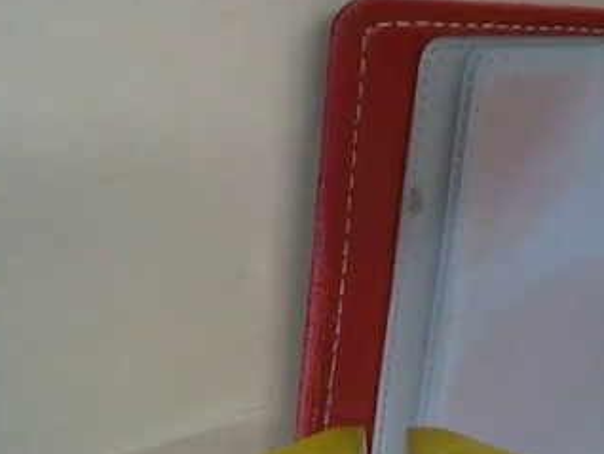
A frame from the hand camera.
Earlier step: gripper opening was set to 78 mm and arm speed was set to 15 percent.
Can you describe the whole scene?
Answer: A red holder with pale stitching along its edge lies on a plain, light-coloured surface, and it runs out of view on the right. Cloudy plastic sleeves are layered on top of it. Two yellow tips, probably the gripper's fingers, show at the bottom edge.
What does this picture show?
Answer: It shows part of a red stitched holder with cloudy plastic sleeves, lying on a pale surface above two yellow gripper tips.
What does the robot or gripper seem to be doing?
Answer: It seems to be positioned over a red holder with plastic sleeves, perhaps to grasp it or open it.
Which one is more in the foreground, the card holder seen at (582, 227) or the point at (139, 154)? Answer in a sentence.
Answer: That would be the point at (139, 154).
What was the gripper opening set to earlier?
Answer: 78 mm
